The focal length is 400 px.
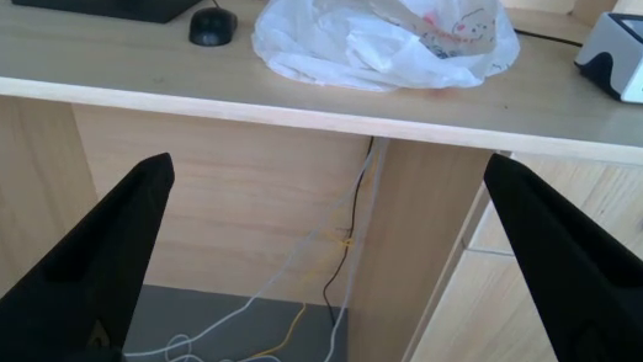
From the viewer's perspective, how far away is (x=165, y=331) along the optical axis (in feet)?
3.54

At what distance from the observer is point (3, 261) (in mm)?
710

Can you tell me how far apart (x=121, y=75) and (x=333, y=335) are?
930 millimetres

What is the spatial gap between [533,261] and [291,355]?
1.06m

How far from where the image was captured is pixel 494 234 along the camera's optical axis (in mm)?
444

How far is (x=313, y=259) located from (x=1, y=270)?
0.68 m

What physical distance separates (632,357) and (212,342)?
1.13 metres

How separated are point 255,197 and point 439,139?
0.66 metres

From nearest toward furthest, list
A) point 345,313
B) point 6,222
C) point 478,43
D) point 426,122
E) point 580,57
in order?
point 426,122 → point 478,43 → point 580,57 → point 6,222 → point 345,313

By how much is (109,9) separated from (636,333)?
0.58 meters

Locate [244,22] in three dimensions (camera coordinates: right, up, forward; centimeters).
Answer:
(-9.9, 20.1, 50.1)

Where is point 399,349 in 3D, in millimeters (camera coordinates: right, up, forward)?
(116, -251, 600)

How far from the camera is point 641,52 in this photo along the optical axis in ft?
1.33

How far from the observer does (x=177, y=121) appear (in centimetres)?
85.0

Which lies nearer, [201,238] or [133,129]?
[133,129]

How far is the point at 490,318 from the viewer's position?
0.49 meters

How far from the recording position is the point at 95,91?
1.174 ft

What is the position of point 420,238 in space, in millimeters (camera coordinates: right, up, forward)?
(138, -81, 570)

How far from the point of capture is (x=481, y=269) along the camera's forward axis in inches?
17.94

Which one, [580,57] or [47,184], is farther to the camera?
[47,184]

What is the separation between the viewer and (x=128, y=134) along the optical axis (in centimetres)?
87.5

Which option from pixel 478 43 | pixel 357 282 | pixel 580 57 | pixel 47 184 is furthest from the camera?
pixel 357 282

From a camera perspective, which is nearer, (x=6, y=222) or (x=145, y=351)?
(x=6, y=222)
